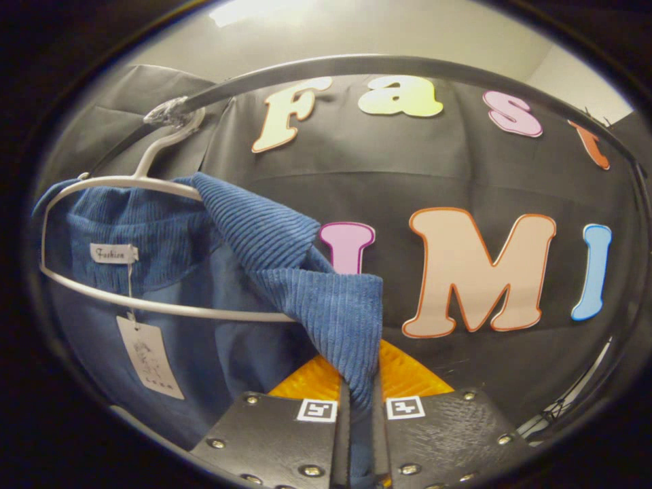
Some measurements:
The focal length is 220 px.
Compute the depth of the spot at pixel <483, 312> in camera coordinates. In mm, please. 344 mm
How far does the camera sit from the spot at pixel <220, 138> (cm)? 70.4 cm
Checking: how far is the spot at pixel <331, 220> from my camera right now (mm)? 486 mm
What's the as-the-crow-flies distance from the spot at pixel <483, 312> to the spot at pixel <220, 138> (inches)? 42.1 in
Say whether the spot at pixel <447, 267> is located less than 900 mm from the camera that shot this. yes
